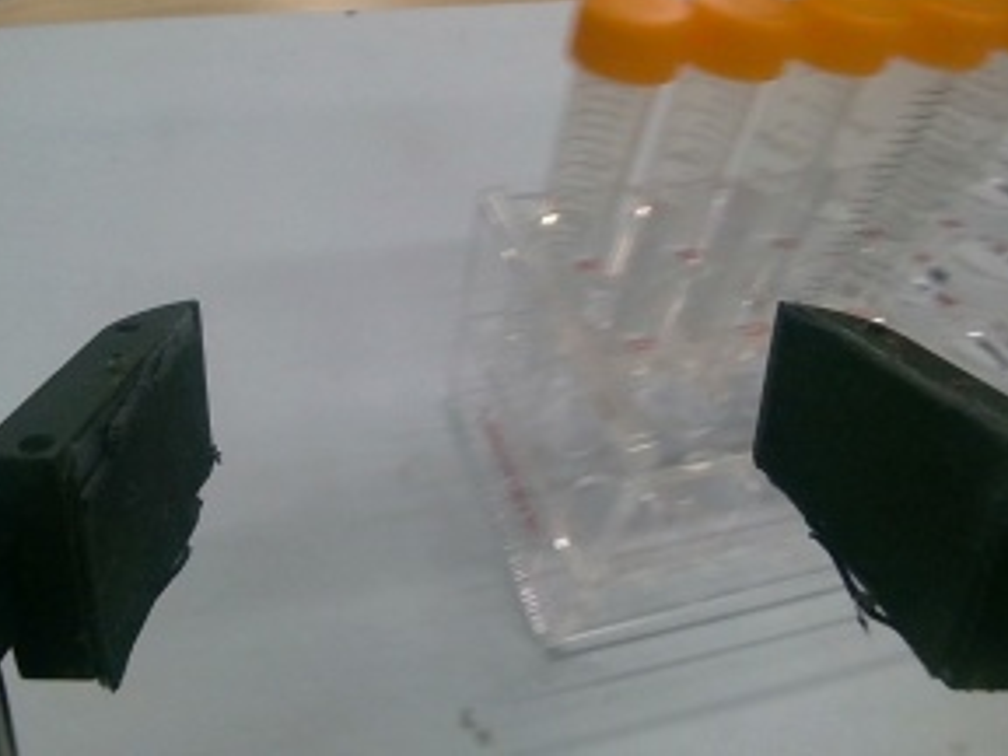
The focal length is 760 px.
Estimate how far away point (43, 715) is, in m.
0.154
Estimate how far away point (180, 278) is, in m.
0.254
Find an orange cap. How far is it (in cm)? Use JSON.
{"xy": [631, 47], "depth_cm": 13.0}
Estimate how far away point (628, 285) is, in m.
0.157
